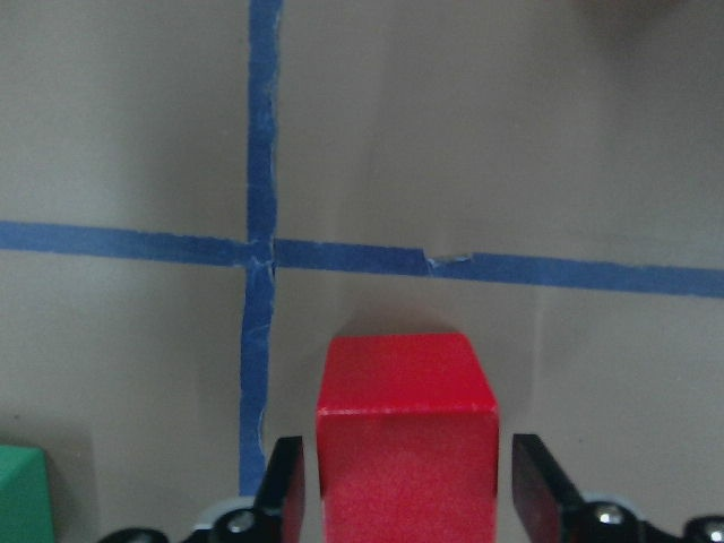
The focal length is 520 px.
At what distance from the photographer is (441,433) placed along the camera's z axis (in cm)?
13.7

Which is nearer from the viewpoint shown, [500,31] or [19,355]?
[500,31]

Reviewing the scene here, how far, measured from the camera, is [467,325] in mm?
183

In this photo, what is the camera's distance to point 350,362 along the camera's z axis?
0.537 ft

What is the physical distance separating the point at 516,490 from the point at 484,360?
0.05 m

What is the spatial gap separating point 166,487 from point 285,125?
14.4cm

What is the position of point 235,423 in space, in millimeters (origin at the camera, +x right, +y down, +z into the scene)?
(-48, 56, 195)

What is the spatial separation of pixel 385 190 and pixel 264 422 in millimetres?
96

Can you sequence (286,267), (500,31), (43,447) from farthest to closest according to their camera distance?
(43,447) → (286,267) → (500,31)

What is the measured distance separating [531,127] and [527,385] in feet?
0.29

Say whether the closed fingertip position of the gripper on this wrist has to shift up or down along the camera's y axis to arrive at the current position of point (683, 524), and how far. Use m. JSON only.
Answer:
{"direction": "down", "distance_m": 0.042}

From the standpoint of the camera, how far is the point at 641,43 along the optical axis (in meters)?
0.16

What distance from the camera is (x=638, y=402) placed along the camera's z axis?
7.52 inches

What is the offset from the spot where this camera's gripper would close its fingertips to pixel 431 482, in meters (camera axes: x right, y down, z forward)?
(0.006, -0.001, -0.019)

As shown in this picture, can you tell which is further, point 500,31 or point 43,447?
point 43,447

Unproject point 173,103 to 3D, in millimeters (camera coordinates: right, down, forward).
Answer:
(-60, -53, 163)

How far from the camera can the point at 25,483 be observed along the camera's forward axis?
18.8 cm

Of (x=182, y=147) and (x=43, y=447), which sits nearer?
(x=182, y=147)

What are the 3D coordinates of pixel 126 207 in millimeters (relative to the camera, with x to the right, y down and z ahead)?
(-79, -22, 173)

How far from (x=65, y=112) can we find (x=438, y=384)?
142mm

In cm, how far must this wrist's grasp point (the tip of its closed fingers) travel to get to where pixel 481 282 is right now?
6.4

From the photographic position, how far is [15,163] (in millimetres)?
169

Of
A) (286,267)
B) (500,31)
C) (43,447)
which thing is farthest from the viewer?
(43,447)

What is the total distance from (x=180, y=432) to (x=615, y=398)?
0.528 ft

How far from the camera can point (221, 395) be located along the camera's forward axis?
0.629ft

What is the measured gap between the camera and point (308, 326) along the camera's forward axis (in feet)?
0.60

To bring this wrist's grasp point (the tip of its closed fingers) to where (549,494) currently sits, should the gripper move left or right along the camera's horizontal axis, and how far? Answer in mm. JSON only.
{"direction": "right", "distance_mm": 31}
